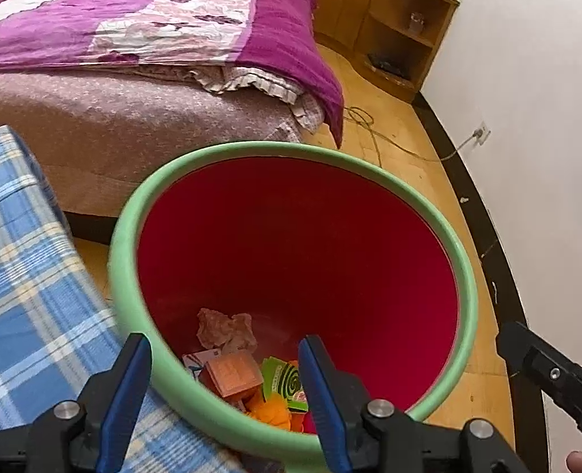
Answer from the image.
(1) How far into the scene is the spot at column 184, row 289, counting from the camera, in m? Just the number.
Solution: 0.349
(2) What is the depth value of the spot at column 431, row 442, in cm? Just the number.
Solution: 7.3
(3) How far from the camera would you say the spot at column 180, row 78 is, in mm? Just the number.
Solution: 556
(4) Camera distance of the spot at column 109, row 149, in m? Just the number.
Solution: 0.558
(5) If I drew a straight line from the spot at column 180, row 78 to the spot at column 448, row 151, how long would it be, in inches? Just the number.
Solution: 59.9
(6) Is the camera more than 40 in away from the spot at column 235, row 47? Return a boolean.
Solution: false
